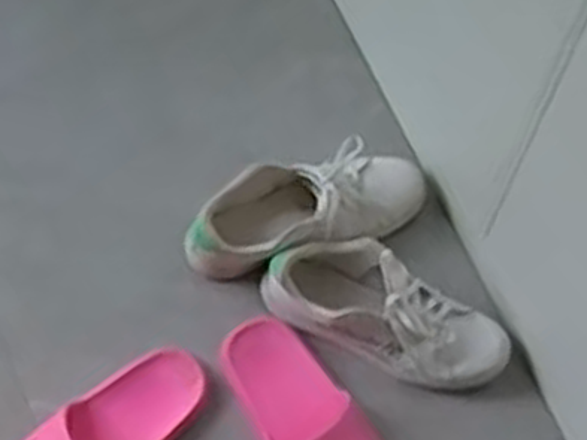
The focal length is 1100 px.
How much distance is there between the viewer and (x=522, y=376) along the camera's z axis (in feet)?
3.633

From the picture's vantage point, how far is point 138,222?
3.867 ft

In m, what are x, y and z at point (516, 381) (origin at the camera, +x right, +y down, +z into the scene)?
(0.224, 0.163, 1.103)

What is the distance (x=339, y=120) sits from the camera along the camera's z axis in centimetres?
120.7

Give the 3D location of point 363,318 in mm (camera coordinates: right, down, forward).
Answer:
(68, 96, 1060)

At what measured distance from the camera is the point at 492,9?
3.854 ft

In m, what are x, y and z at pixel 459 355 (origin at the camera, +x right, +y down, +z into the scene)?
(0.160, 0.132, 1.060)

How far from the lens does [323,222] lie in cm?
108.5

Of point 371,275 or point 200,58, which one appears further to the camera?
point 200,58

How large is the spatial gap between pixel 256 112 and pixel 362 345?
1.006 feet

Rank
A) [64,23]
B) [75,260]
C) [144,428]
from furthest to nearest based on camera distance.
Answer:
[64,23] → [75,260] → [144,428]

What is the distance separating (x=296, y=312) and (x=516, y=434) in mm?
248

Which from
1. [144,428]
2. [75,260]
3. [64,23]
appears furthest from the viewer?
[64,23]

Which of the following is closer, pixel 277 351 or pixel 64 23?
pixel 277 351

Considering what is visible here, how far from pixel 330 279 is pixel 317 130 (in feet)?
0.582

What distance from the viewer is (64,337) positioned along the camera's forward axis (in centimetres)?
110.9

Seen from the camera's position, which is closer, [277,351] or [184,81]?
[277,351]

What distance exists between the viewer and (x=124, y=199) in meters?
1.194

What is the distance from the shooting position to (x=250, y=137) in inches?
48.15

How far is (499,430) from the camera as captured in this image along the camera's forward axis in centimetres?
108.0

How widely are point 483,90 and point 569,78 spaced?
104 mm

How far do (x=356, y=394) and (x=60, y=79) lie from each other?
0.498 metres

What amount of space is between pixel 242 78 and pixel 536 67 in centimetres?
32.4
